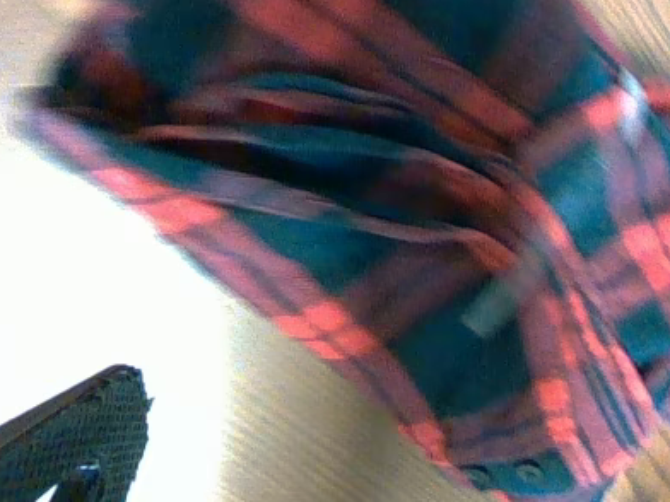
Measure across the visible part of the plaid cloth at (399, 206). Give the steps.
Actual size ~ 16.9 cm
Endpoints: (282, 330), (585, 12)
Size in pixels = sqrt((585 - 282)**2 + (330 - 12)**2) = 439 px
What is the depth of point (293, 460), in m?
0.243
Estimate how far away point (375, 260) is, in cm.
20.7
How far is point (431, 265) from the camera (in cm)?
21.3
